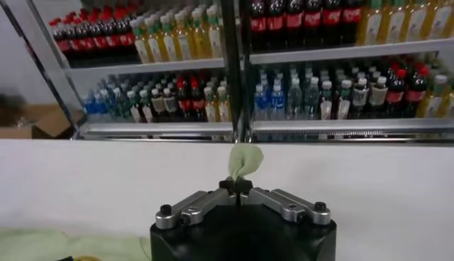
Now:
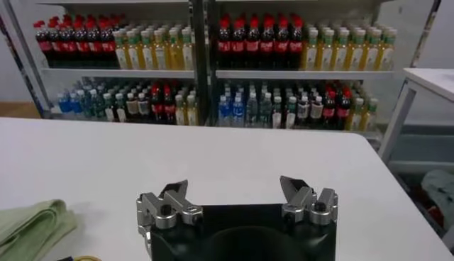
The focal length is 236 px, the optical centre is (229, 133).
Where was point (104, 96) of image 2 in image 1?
[128, 94]
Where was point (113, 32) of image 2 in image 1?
[130, 22]
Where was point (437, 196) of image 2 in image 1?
out of view
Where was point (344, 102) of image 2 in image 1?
[417, 82]
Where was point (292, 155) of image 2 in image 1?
[403, 198]
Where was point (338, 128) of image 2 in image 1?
[407, 116]
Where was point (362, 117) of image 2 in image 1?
[442, 99]
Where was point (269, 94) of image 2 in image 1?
[315, 79]
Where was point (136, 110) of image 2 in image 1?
[162, 107]
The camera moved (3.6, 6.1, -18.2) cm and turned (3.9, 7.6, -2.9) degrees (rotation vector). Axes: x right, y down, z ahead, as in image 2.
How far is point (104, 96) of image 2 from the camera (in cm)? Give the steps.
In image 1: (128, 94)
Lens distortion: small
With the camera's turn undone = (128, 94) rotated by (-3.9, -7.6, 2.9) degrees = (92, 102)
Shift in x = 92 - 104 = -12 px
Pixels from centre = 92 - 229 = -137 px
Depth = (focal length * move right - pixels from centre * move ahead) / shift = (236 * 3.6 - (-137) * (-18.2)) / (-12) = (849.6 - 2493.4) / (-12) = -1643.8 / (-12) = 137.0 cm
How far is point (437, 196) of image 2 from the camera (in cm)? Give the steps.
In image 1: out of view, so can't triangulate
Depth ~ 104.5 cm
